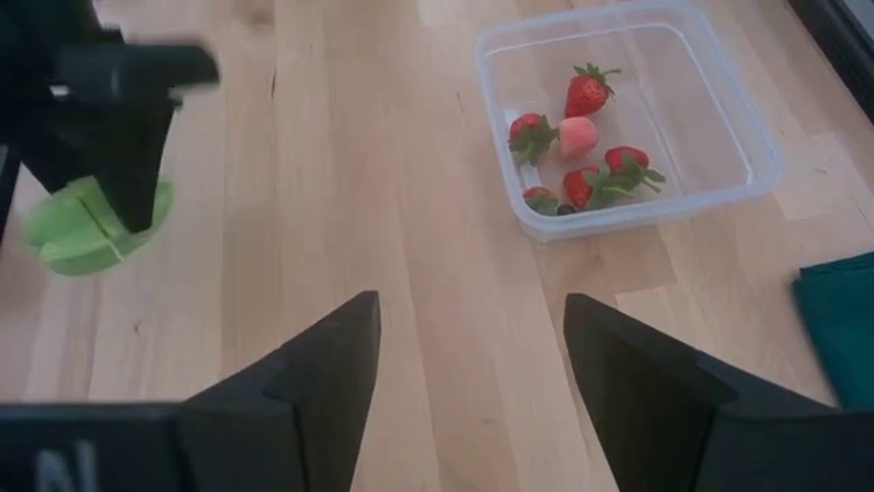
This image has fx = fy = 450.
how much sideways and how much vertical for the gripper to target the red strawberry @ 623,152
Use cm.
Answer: right by 12.4, then up by 0.8
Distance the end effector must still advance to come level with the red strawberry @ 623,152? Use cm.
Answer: 22.3
